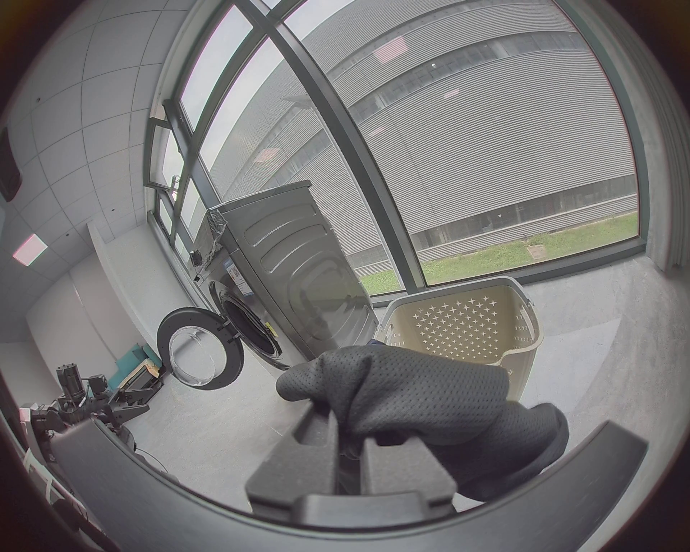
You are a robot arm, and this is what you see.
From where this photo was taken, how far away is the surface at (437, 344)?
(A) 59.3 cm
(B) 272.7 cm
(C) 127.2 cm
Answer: A
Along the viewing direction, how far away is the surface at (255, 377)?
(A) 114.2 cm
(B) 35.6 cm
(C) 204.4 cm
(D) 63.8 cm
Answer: A
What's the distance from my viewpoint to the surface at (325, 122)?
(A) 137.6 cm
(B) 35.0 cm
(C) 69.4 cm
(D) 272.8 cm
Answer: C
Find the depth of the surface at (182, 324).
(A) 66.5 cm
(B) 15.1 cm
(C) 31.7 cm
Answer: A
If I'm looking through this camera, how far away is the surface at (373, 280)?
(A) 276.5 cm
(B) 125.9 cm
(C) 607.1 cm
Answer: B
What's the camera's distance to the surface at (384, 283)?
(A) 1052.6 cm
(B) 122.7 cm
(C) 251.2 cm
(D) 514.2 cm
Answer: B
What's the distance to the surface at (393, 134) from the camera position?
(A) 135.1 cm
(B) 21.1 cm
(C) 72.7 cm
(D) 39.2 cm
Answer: C
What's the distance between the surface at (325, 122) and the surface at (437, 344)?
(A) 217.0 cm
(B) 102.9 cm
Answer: B
